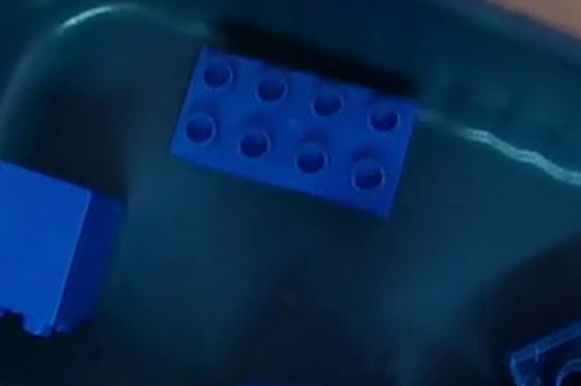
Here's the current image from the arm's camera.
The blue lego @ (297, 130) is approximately 1.2 inches in width.
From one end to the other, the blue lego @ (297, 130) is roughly 2.5 inches.
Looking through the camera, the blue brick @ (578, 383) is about 7.9 inches away.
